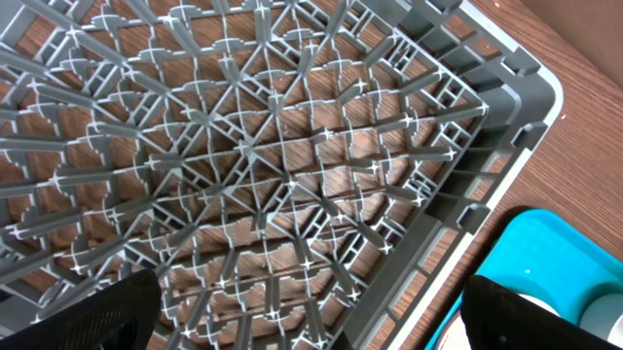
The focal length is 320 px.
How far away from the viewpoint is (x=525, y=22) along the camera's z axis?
1.291ft

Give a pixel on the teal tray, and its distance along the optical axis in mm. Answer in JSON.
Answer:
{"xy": [545, 254], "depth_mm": 412}

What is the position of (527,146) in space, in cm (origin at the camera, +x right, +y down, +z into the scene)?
(20.1, -2.8, 29.3)

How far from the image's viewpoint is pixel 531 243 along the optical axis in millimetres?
409

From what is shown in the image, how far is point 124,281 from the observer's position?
0.08 metres

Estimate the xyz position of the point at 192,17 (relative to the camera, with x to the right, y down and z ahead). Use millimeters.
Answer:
(-130, -171, 339)

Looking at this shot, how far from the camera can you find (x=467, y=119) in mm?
379

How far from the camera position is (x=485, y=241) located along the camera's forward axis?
40.3 cm

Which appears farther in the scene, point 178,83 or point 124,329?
point 178,83

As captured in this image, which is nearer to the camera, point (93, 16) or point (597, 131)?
point (93, 16)

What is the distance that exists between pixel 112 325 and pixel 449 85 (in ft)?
1.25

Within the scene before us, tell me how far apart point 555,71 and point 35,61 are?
0.60 meters

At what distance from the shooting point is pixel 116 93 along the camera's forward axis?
33.3cm

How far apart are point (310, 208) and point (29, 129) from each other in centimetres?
31.1

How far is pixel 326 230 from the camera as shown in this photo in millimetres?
362

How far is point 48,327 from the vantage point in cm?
6.0

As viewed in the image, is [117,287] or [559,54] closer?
[117,287]

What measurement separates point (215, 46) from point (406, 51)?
0.21 m
